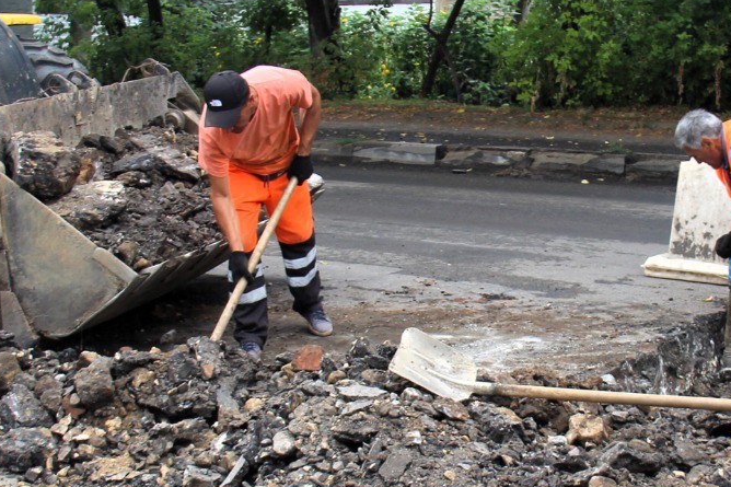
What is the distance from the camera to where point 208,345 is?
5670 mm

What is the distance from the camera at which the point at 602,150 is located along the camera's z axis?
1274cm

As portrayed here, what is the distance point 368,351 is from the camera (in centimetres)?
564

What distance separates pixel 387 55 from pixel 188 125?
34.9 ft

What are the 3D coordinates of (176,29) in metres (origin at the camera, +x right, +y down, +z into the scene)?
(-2.68, -3.04, 17.94)

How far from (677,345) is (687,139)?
4.16 feet

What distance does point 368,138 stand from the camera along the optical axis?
1398cm

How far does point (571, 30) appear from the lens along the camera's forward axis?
1496cm

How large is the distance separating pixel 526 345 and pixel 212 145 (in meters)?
1.82

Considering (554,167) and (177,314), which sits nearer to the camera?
(177,314)

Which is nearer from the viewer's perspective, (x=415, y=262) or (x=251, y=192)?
(x=251, y=192)

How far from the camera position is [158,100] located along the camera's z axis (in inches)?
295

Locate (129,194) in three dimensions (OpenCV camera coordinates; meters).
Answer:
(-1.21, -0.25, 6.53)

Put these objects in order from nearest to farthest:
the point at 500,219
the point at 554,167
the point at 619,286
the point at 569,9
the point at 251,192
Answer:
the point at 251,192, the point at 619,286, the point at 500,219, the point at 554,167, the point at 569,9

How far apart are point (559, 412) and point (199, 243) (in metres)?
2.34

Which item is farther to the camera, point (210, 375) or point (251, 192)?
point (251, 192)

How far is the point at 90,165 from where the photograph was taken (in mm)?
6566

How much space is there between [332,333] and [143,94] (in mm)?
1883

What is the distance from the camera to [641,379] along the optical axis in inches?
235

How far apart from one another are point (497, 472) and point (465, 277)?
11.1ft

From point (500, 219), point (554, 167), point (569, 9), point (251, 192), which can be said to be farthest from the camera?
point (569, 9)

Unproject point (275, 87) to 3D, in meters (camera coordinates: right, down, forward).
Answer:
(-0.45, -0.79, 6.36)

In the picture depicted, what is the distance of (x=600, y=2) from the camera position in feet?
49.3
